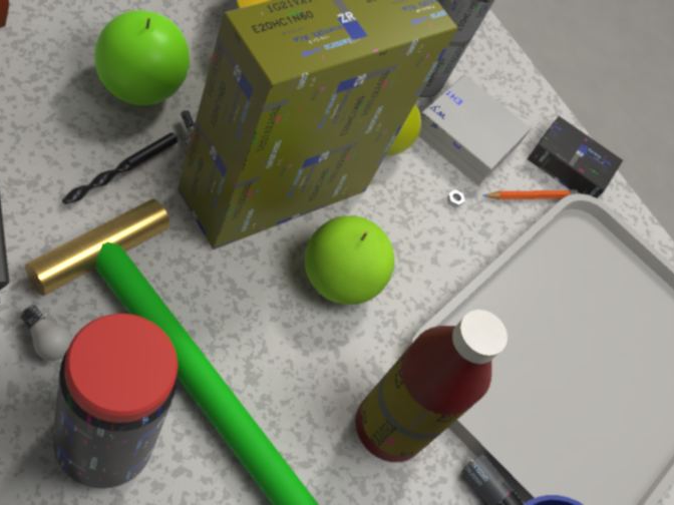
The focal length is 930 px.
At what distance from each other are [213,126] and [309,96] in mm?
87

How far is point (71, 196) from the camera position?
0.715 metres

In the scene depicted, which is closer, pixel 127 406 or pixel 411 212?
pixel 127 406

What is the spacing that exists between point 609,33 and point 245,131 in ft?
5.363

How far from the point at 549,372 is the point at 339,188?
227 mm

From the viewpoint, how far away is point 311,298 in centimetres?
74.1

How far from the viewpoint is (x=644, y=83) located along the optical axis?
6.601 feet

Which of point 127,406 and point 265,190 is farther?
point 265,190

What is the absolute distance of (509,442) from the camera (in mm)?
724

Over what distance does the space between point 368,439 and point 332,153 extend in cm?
21.3

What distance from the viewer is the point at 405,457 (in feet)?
2.241

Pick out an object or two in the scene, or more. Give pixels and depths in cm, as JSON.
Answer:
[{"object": "bulb", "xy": [46, 334], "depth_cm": 63.6}, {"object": "box", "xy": [575, 159], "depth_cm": 86.5}]

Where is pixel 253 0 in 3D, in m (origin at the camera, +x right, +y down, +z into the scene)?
(-0.077, -0.233, 0.859)

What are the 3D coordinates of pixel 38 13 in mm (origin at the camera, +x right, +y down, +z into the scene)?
(-260, -208, 804)

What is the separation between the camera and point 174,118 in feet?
2.589

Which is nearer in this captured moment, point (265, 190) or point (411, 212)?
point (265, 190)

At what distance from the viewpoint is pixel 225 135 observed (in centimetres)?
64.6

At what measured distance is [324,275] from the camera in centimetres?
70.3
